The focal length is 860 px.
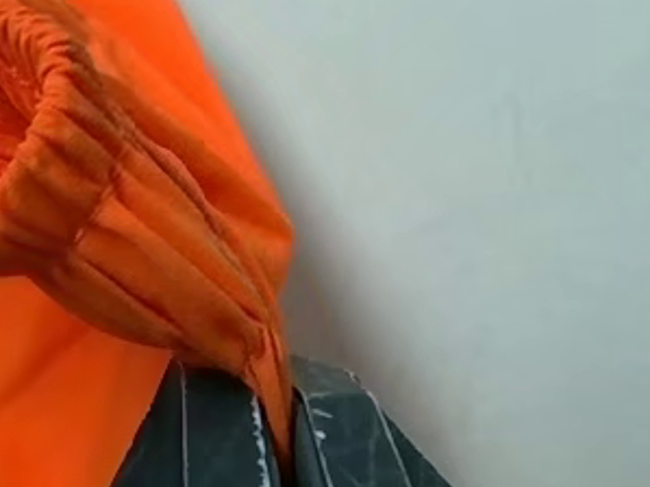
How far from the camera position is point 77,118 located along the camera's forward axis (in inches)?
2.82

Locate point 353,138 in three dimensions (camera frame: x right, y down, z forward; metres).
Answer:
(0.007, -0.027, 0.230)

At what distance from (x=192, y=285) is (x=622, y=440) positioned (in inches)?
5.39

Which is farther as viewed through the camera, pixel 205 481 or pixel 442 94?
pixel 442 94

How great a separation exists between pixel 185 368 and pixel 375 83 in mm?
175

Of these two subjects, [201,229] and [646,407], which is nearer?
[201,229]

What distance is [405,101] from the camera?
23.4 cm

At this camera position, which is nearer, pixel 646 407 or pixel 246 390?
pixel 246 390

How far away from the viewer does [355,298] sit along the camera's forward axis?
206 mm

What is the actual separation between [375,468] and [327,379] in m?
0.010

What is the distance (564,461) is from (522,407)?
1.4 cm

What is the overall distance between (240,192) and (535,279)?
0.123m

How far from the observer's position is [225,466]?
0.066m

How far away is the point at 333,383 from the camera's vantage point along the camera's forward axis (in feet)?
0.246

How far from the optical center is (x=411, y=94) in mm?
234

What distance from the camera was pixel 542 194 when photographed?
215mm

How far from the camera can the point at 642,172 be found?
8.52 inches

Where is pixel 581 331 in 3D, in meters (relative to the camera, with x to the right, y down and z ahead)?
(0.055, 0.020, 0.198)

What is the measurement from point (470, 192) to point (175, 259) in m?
0.151

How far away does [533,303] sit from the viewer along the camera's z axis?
20.2cm

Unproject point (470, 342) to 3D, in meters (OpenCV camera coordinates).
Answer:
(0.032, 0.022, 0.198)
